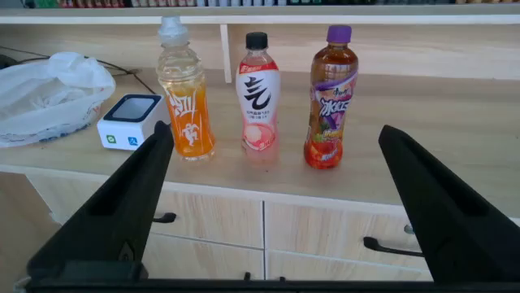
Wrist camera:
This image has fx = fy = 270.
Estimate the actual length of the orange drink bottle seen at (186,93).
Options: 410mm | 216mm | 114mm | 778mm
216mm
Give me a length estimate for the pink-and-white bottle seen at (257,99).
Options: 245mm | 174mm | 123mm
174mm
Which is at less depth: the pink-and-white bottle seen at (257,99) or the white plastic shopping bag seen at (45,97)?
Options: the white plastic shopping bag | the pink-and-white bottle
the pink-and-white bottle
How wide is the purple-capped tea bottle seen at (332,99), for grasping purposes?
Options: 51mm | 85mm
51mm
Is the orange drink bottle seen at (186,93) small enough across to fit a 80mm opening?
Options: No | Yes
Yes
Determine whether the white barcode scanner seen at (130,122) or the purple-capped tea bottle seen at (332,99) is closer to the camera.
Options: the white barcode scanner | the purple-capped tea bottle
the purple-capped tea bottle
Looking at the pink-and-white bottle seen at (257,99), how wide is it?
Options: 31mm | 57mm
57mm
